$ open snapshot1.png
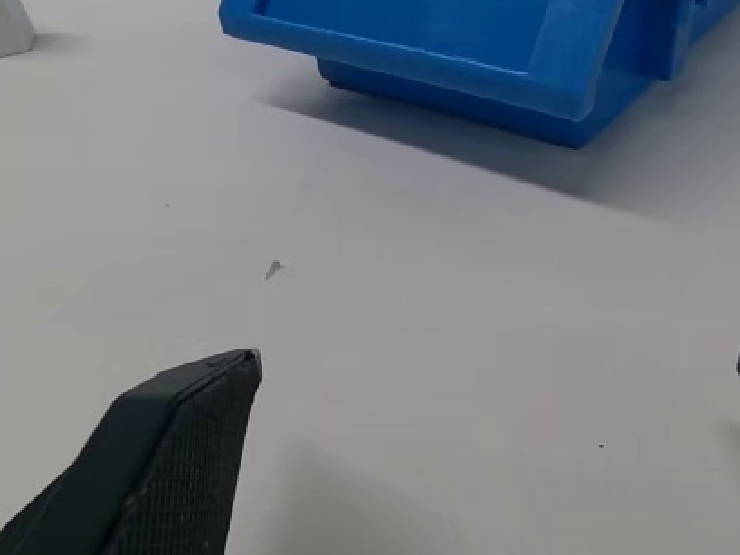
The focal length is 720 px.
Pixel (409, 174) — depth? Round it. About 19 centimetres.
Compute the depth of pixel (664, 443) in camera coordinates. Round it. About 11 centimetres.
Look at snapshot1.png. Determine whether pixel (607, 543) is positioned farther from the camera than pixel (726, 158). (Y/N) N.
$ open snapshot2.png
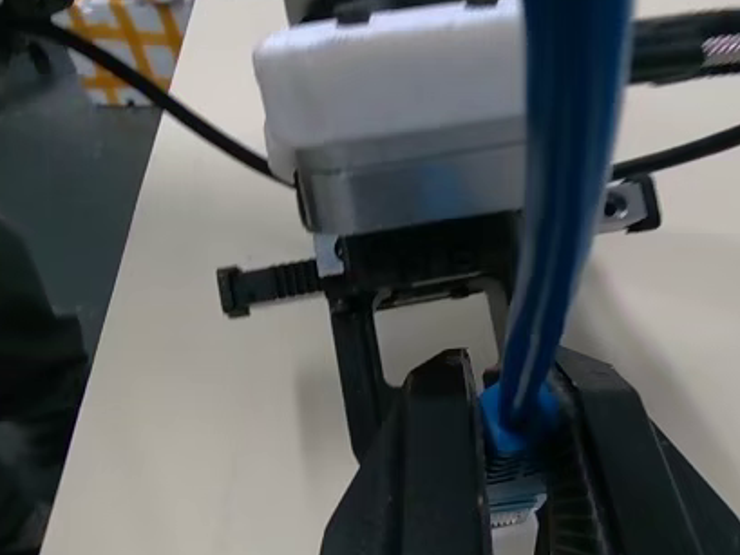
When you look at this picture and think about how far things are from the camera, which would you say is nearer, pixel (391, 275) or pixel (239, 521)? Pixel (391, 275).
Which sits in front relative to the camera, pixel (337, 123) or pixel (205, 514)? Pixel (337, 123).
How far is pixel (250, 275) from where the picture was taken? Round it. About 18 centimetres.
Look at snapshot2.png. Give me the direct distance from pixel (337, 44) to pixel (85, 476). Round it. About 16 centimetres.
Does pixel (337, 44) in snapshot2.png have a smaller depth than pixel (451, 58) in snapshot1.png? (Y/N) Y.
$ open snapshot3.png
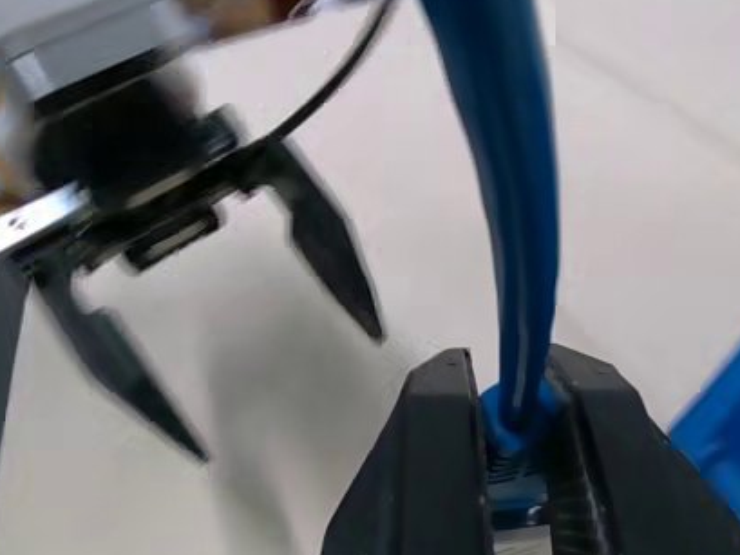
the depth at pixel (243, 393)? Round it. About 30 centimetres.
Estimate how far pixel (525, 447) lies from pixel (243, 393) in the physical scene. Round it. About 23 centimetres.
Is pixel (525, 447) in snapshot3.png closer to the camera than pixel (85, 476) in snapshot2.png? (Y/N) Y.
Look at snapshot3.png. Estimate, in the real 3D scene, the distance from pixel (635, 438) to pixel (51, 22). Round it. About 14 centimetres.
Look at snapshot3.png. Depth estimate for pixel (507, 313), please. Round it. About 7 centimetres.
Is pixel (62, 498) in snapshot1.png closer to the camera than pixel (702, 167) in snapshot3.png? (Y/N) Y.
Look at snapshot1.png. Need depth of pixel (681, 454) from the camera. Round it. About 11 centimetres.
